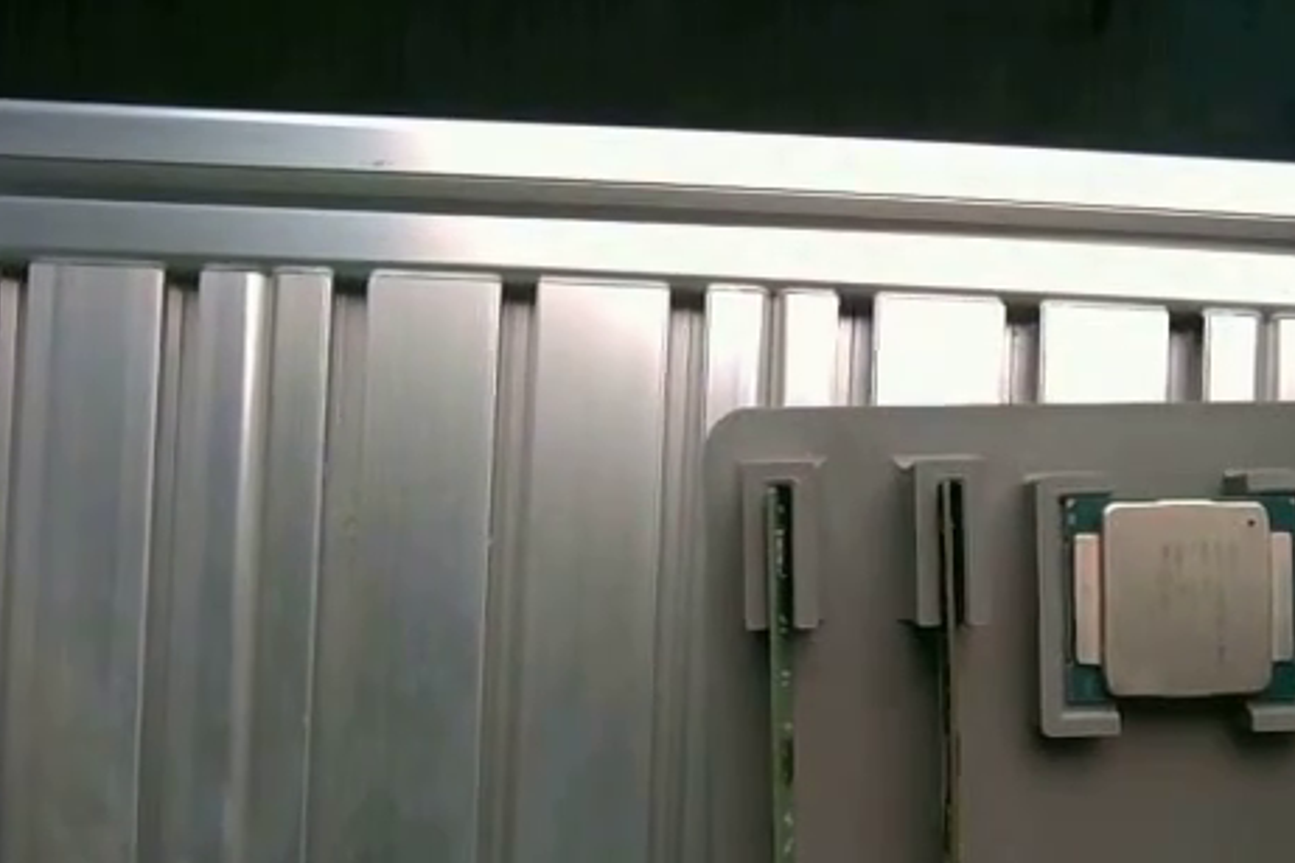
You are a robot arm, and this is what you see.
[INFO] required jaw opening for the silver processor chip at pixel (1187, 564) (cm): 3.7
[INFO] the silver processor chip at pixel (1187, 564) distance from lens (cm): 24.1
